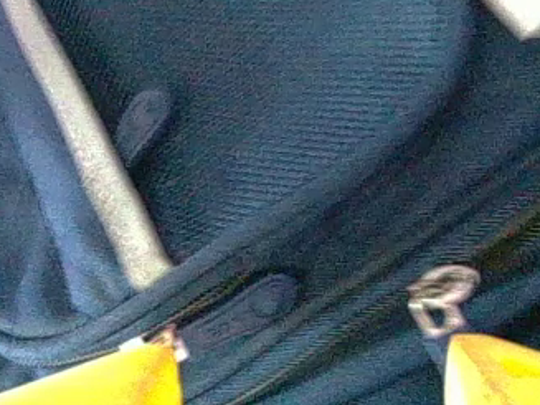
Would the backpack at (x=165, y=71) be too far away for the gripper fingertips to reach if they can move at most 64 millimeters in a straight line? Yes.
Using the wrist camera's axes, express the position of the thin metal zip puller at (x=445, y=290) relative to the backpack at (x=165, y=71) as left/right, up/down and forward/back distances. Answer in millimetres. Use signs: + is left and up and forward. [-68, -50, -29]
